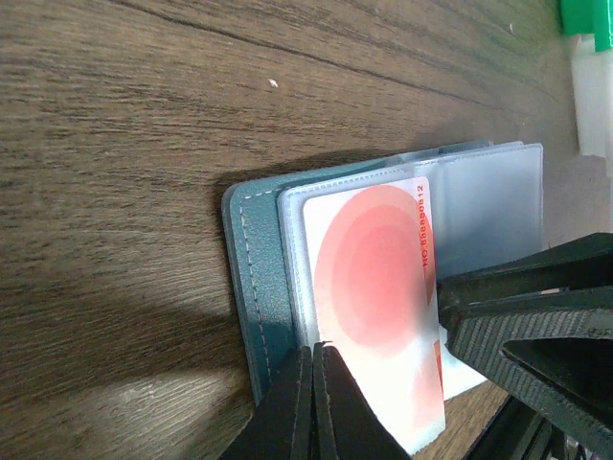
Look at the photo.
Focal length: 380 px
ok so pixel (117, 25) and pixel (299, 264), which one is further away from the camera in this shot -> pixel (299, 264)
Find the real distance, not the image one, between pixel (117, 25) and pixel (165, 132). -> ~0.020 m
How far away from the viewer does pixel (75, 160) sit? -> ~0.064 m
